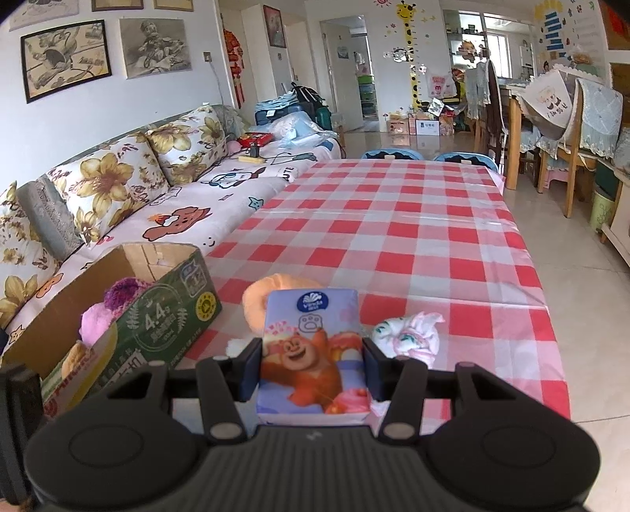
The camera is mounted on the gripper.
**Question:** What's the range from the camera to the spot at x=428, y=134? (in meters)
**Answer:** Roughly 3.178 meters.

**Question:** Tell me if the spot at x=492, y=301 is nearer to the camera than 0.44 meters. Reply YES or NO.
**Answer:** YES

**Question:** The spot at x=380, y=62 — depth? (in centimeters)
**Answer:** 298.3 centimeters, roughly.

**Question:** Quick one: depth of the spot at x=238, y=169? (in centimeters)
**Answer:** Estimated at 130.0 centimeters.

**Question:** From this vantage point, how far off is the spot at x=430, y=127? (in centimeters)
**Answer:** It's roughly 312.6 centimeters from the lens.

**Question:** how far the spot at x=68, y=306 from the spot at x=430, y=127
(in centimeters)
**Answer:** ~384.0 centimeters

